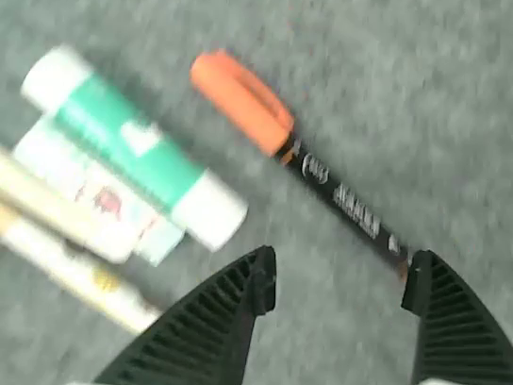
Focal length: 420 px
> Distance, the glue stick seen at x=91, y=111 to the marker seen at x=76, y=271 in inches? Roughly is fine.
2in
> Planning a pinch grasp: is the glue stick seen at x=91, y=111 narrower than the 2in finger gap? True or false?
true
